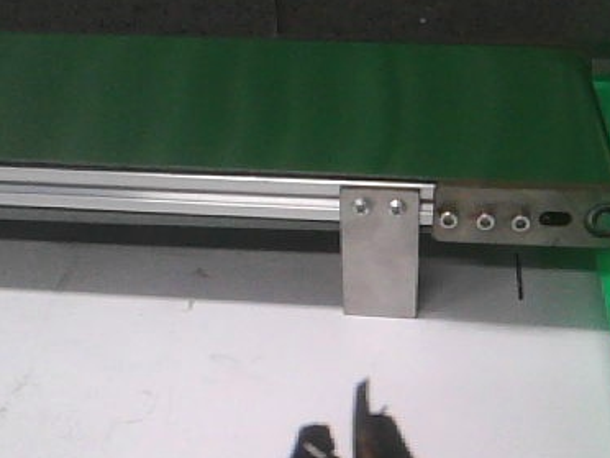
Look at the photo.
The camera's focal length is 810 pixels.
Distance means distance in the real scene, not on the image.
How far apart, point to point, are pixel (540, 0) and pixel (30, 396)? Roughly is fine.
14 inches
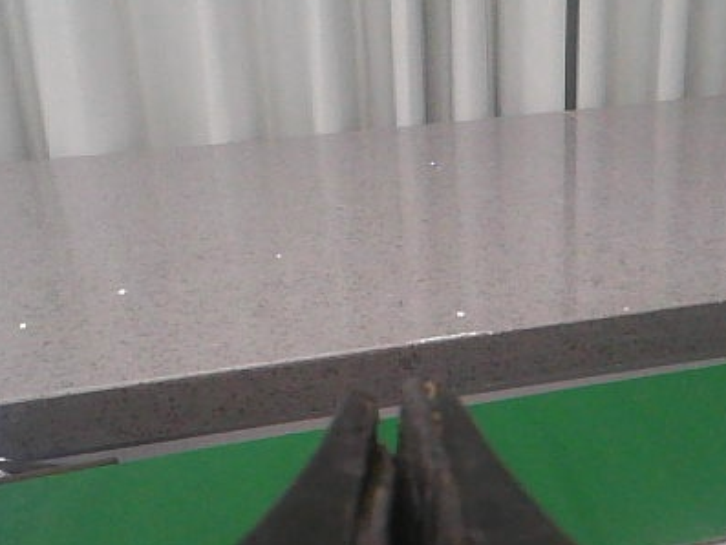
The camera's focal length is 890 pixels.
How far apart, point to point, are pixel (21, 90) and pixel (251, 99)? Roughly is fine.
11 inches
